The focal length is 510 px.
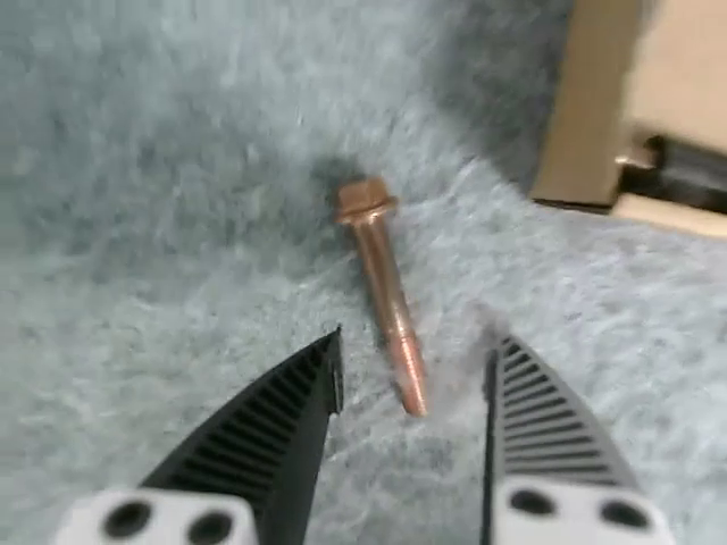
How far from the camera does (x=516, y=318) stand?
15.1cm

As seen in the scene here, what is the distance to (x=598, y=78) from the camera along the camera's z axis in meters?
0.114

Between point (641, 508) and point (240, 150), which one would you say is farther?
point (240, 150)

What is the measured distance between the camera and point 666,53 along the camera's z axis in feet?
0.458

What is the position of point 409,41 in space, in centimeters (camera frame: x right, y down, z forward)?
(1.2, -6.3, 14.1)

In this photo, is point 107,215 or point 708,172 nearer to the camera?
point 708,172

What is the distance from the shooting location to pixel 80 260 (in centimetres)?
14.8

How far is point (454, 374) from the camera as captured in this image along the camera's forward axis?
0.154 meters

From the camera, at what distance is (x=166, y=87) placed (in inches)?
5.60

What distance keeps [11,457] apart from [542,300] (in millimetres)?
168

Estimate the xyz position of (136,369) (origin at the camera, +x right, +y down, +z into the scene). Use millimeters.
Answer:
(-68, 29, 154)

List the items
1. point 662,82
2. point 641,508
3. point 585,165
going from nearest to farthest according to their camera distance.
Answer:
1. point 641,508
2. point 585,165
3. point 662,82

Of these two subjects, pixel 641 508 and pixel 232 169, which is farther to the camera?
pixel 232 169

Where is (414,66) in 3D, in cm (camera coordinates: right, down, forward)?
(1.4, -5.6, 14.2)

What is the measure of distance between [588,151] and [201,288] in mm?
108

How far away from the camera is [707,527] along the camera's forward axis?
160mm

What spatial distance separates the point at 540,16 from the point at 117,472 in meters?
0.181

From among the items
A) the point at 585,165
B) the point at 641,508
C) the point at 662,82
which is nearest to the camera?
the point at 641,508

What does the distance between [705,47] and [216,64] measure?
0.134 m

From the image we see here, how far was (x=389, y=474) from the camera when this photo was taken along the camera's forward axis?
15.9 centimetres

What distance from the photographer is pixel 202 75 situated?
14.2 centimetres

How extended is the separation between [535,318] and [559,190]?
0.137ft

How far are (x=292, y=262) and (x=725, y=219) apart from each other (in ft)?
0.340
